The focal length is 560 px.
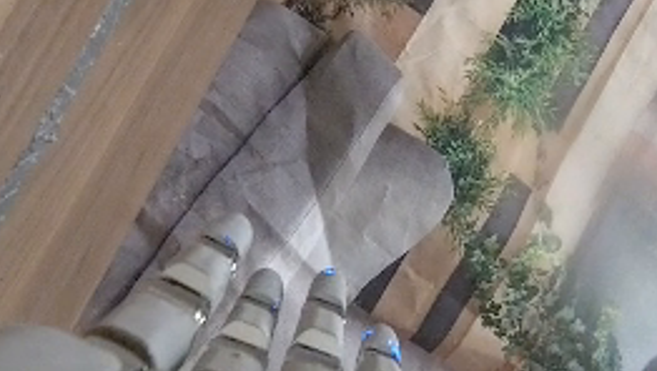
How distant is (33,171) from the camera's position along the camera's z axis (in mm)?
287

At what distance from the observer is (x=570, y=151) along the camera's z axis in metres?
0.60

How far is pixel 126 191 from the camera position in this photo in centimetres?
46.1

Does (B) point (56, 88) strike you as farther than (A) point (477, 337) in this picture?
No

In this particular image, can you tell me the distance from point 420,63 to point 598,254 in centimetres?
26.4

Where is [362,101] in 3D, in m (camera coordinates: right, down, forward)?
(0.035, -0.073, 0.574)

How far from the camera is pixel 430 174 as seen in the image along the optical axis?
1.848 feet

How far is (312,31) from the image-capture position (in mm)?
589

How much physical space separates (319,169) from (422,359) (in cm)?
21.2

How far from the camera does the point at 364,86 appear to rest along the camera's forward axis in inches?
22.63

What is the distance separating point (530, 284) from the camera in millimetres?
554

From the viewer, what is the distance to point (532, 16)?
627 millimetres

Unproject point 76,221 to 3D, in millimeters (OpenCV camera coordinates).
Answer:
(-167, 25, 381)

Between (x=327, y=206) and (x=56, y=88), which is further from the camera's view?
(x=327, y=206)

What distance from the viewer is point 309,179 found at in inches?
23.03

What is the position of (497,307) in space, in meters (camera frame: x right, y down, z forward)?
(0.174, 0.116, 0.556)

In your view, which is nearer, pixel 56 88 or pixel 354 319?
pixel 56 88

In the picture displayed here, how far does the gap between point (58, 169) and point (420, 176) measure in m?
0.34

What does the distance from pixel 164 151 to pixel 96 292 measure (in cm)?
13.3

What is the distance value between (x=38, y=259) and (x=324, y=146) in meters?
0.30

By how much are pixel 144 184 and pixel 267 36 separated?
18.8 centimetres
